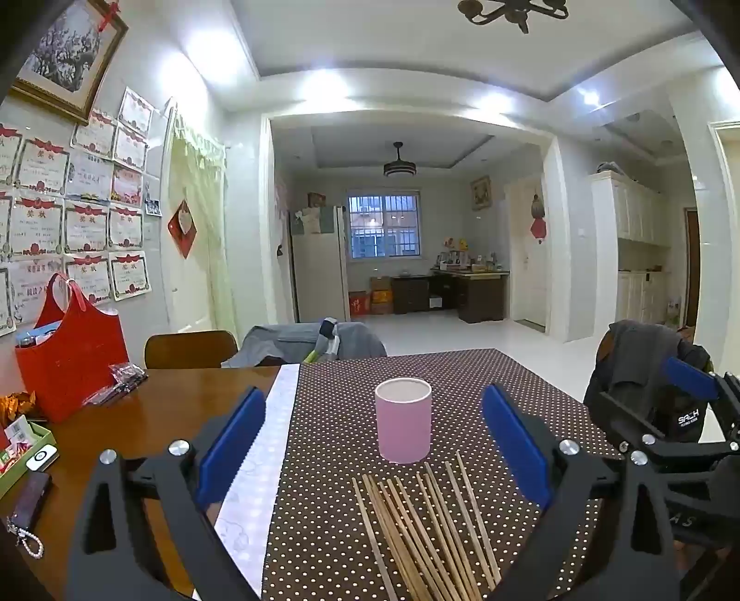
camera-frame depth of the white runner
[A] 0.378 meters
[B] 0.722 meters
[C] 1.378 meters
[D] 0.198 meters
A
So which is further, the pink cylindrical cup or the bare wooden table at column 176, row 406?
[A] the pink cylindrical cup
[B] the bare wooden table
B
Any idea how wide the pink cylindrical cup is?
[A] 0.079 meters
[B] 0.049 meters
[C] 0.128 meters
A
